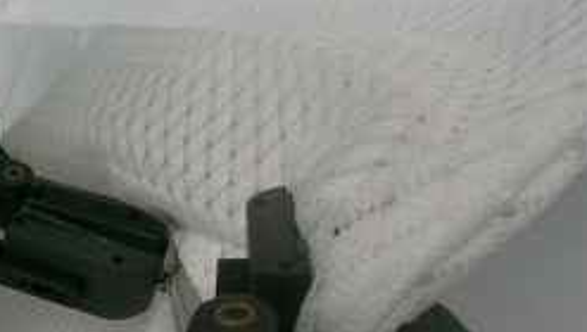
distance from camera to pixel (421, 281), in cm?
7.7
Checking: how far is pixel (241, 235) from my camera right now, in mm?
122
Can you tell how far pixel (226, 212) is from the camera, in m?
0.126
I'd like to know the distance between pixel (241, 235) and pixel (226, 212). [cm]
0.8
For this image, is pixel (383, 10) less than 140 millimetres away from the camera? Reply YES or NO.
NO
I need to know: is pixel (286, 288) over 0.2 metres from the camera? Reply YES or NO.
NO
